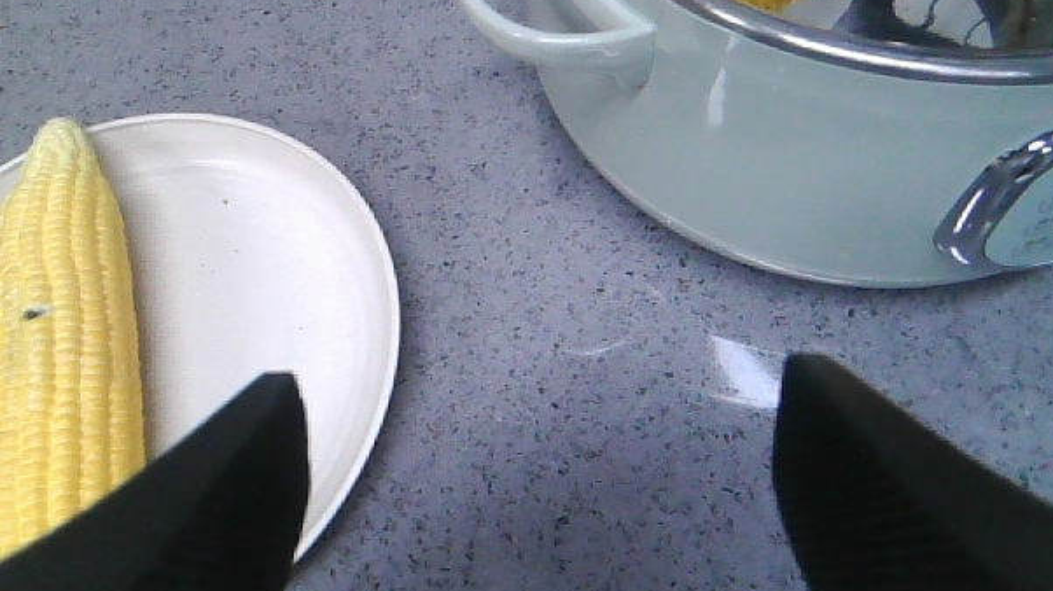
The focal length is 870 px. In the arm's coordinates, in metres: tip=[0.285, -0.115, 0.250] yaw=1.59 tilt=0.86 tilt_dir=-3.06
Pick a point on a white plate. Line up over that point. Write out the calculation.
White plate: at (263, 264)
Going straight down, the gripper lands at: (565, 555)
Gap right in the image ≈ -0.114 m
Gap up in the image ≈ 0.103 m
Image right, in the arm's axes = (cos(yaw), sin(yaw)) = (cos(1.59), sin(1.59)) = (-0.019, 1.000)
Image up, in the arm's axes = (-sin(yaw), cos(yaw)) = (-1.000, -0.019)
Move = gap right × image right + gap up × image up = -0.114 × (-0.019, 1.000) + 0.103 × (-1.000, -0.019) = (-0.101, -0.116) m
New position = tip + move = (0.285, -0.115) + (-0.101, -0.116) = (0.184, -0.231) m
Length of the move = √((-0.101)² + (-0.116)²) = 0.154 m
Lined up already (within 0.02 m)? 0.154 ≥ 0.02, so no
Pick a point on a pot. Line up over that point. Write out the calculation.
Pot: at (903, 121)
Going straight down, the gripper lands at: (565, 555)
Gap right in the image ≈ 0.087 m
Gap up in the image ≈ 0.089 m
Image right, in the arm's axes = (cos(yaw), sin(yaw)) = (cos(1.59), sin(1.59)) = (-0.019, 1.000)
Image up, in the arm's axes = (-sin(yaw), cos(yaw)) = (-1.000, -0.019)
Move = gap right × image right + gap up × image up = 0.087 × (-0.019, 1.000) + 0.089 × (-1.000, -0.019) = (-0.091, 0.085) m
New position = tip + move = (0.285, -0.115) + (-0.091, 0.085) = (0.194, -0.030) m
Length of the move = √((-0.091)² + 0.085²) = 0.125 m
Lined up already (within 0.02 m)? 0.125 ≥ 0.02, so no
